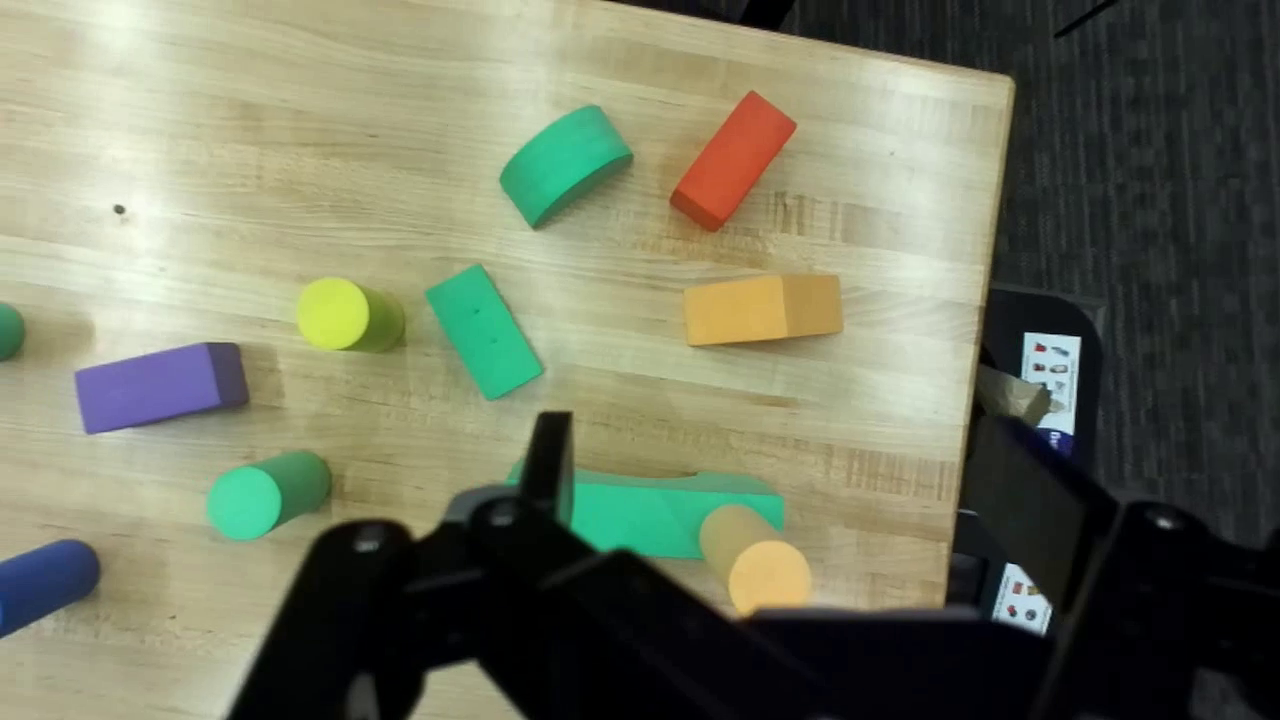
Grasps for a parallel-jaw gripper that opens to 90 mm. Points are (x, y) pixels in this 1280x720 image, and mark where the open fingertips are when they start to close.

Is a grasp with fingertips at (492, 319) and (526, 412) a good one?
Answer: No

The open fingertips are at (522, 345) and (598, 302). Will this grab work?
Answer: No

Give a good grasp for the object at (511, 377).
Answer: [[448, 357], [531, 310]]

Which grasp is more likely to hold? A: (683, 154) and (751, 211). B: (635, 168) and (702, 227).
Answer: A

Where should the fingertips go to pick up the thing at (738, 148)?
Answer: [[691, 140], [763, 197]]

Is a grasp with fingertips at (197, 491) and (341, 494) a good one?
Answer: Yes

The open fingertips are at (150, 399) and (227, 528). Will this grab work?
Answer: No

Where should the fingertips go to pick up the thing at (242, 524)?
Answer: [[248, 444], [291, 541]]

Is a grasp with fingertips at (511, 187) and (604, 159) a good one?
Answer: No

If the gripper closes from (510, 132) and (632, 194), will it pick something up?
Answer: Yes

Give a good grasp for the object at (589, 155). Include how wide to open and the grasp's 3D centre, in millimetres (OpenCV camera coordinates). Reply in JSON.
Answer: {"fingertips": [[530, 110], [605, 221]], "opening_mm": 82, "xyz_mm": [-45, -120, 453]}

